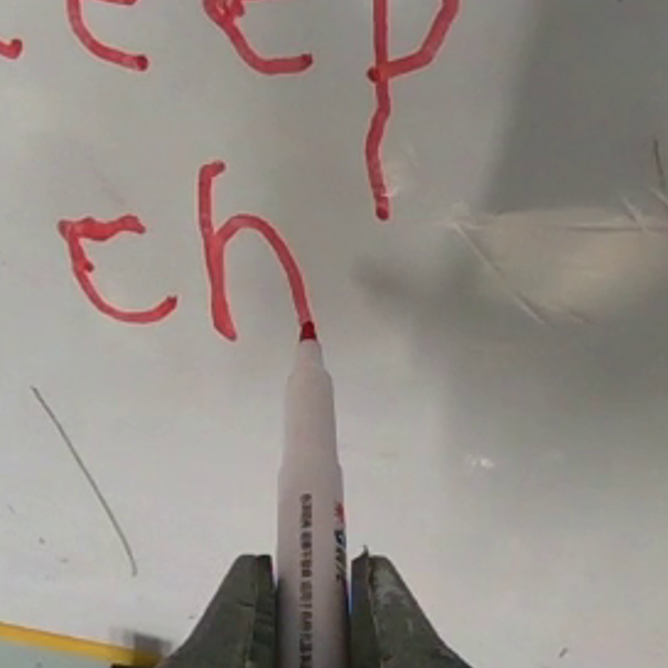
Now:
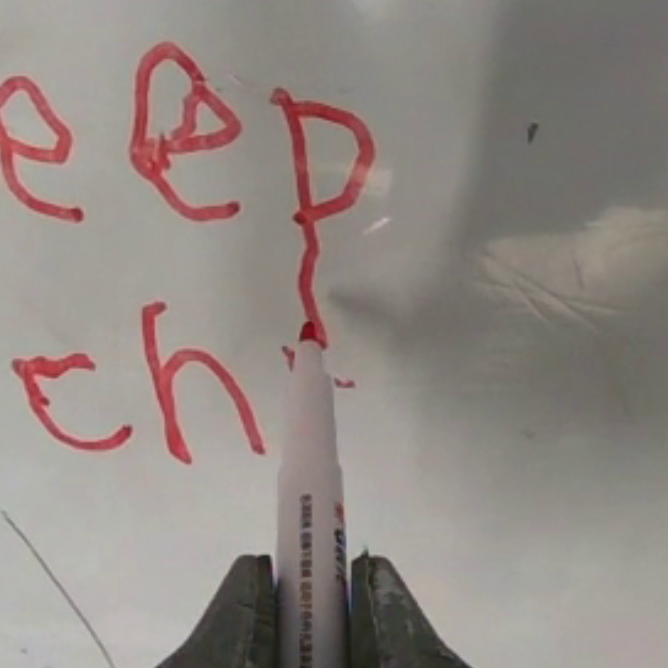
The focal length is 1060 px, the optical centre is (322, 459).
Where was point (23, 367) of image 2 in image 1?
[69, 228]
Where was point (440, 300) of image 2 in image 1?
[509, 171]
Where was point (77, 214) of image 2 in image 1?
[141, 62]
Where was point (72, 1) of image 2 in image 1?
out of view
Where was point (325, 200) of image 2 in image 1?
[402, 55]
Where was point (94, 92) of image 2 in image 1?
out of view
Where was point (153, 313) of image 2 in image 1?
[211, 173]
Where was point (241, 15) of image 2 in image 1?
out of view
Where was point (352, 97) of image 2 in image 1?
out of view
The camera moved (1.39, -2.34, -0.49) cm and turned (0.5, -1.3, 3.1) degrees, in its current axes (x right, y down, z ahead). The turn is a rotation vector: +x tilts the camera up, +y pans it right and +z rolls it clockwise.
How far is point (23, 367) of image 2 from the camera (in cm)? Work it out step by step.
Same point in image 1: (69, 228)
Lens distortion: small
Without the rotation = (69, 228) rotated by (-0.5, 1.3, -3.1) degrees = (83, 252)
Parallax in y = 252 - 367 = -115 px
Pixels from centre = 252 - 459 = -207 px
Depth = (focal length * move down - pixels from centre * move ahead) / parallax = (1060 * (-2.34) - (-207) * (-0.49)) / (-115) = (-2480.4 - 101.43) / (-115) = -2581.83 / (-115) = 22.5 cm
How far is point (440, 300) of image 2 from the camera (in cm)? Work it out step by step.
Same point in image 1: (509, 171)
Lens distortion: small
Without the rotation = (509, 171) rotated by (-0.5, 1.3, -3.1) degrees = (518, 169)
Parallax in y = 169 - 300 = -131 px
Pixels from centre = 169 - 459 = -290 px
Depth = (focal length * move down - pixels from centre * move ahead) / parallax = (1060 * (-2.34) - (-290) * (-0.49)) / (-131) = (-2480.4 - 142.1) / (-131) = -2622.5 / (-131) = 20.0 cm
